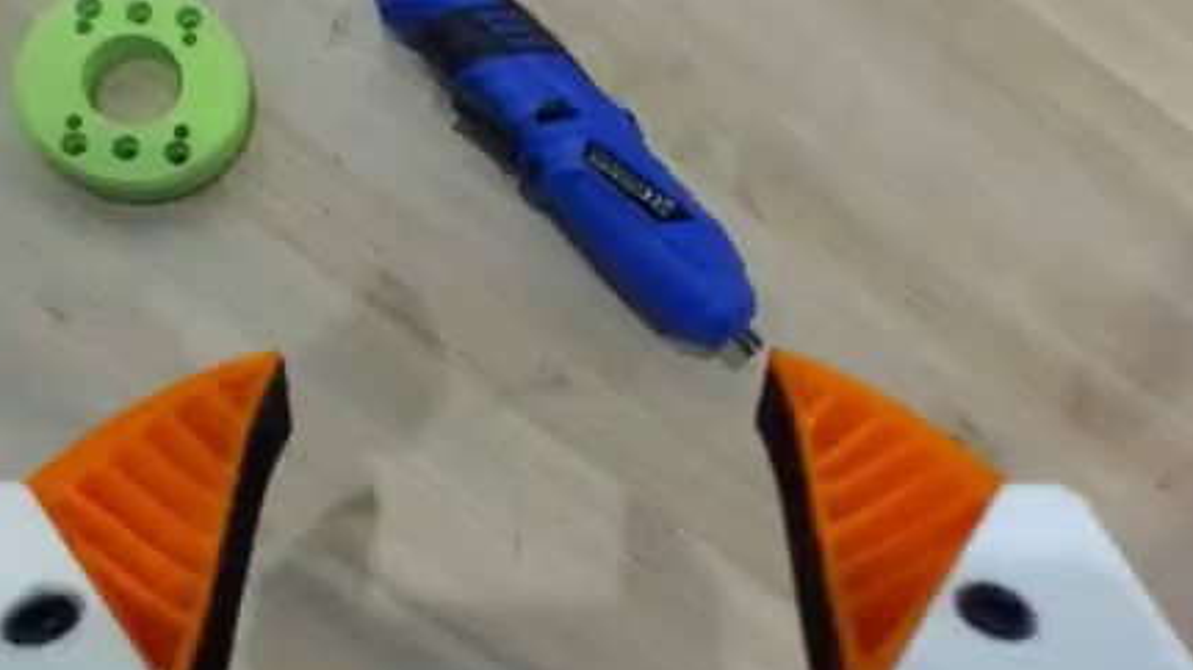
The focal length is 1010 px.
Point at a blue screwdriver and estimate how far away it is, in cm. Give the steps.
Pixel: (543, 117)
Edge pixels: (533, 201), (627, 111)
Size in the image = sqrt((627 - 533)^2 + (201 - 111)^2) = 130 px
Actual size: about 5.3 cm
Distance from the camera = focal length * actual size / size in the image = 1010 * 5.3 / 130 = 41.2 cm
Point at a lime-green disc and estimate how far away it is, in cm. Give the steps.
Pixel: (142, 164)
Edge pixels: (15, 91), (250, 91)
Size in the image = 250 - 15 = 235 px
Actual size: about 8.9 cm
Distance from the camera = focal length * actual size / size in the image = 1010 * 8.9 / 235 = 38.3 cm
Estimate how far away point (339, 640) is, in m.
0.390
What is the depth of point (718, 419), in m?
0.434
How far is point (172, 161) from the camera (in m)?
0.401
